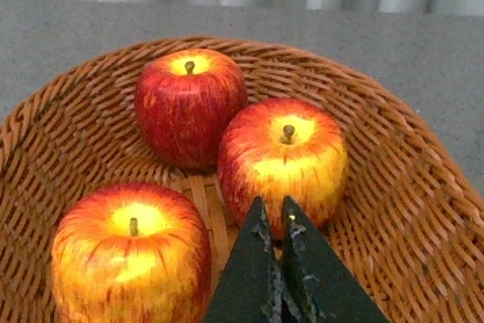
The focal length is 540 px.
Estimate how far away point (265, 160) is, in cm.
27.0
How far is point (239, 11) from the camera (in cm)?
61.4
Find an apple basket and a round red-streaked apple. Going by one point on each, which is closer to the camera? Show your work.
Apple basket: at (412, 231), depth ≈ 27.4 cm
Round red-streaked apple: at (129, 253), depth ≈ 20.7 cm
Compare the depths: 20.7 < 27.4
Answer: round red-streaked apple
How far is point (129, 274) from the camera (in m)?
0.203
